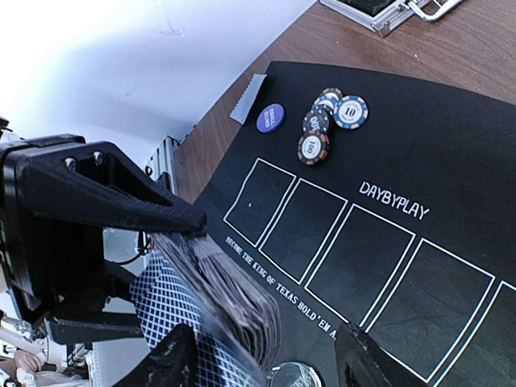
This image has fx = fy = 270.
* **distance, fingertips to the purple disc at pixel (271, 117) (centimeters):** 32.0
